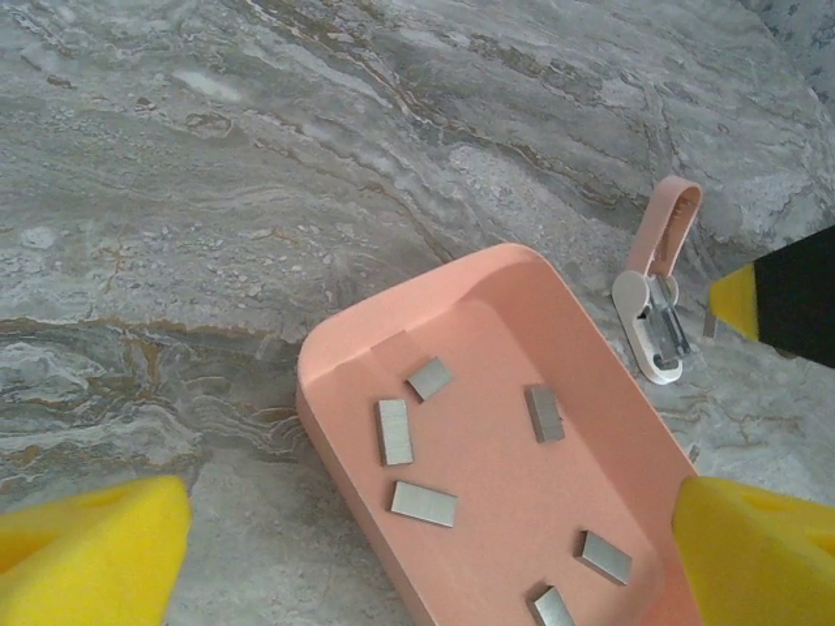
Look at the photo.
To be level with the tray at (326, 378), the gripper must still advance 11.4 centimeters.
Centering the tool tip on the tray at (326, 378) calls for a sideways translation of 4.4 centimeters left.
